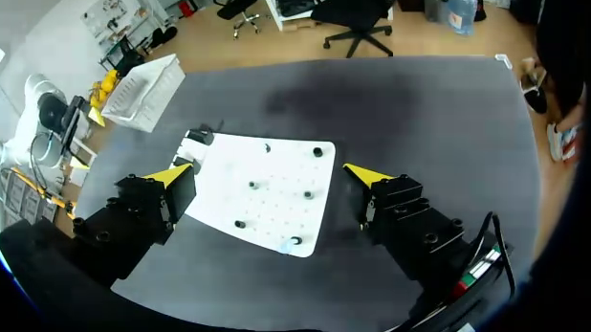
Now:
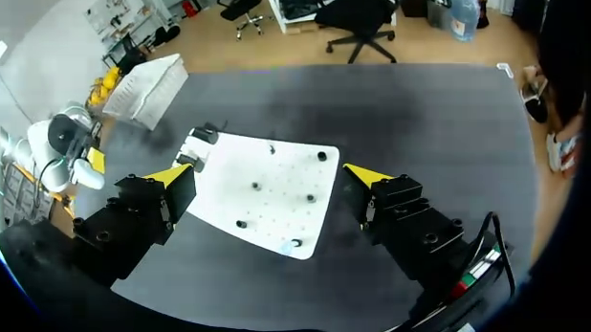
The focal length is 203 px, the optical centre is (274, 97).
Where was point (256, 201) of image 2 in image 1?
[254, 200]
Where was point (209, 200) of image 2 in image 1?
[208, 201]
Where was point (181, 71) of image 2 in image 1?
[177, 71]
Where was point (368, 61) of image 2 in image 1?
[366, 56]
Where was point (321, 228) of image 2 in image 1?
[321, 224]
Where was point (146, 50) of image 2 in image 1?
[144, 52]
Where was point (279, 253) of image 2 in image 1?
[279, 251]
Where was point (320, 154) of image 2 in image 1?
[316, 150]
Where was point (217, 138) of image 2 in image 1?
[212, 139]
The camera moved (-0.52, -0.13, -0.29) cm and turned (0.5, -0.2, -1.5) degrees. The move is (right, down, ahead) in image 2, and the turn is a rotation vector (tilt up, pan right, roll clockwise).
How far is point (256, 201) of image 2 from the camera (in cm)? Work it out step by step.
Same point in image 1: (254, 200)
Lens distortion: too large to triangulate
Depth ≈ 25.5 cm
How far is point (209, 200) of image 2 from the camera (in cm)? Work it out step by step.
Same point in image 1: (208, 201)
Lens distortion: too large to triangulate
Depth ≈ 27.8 cm
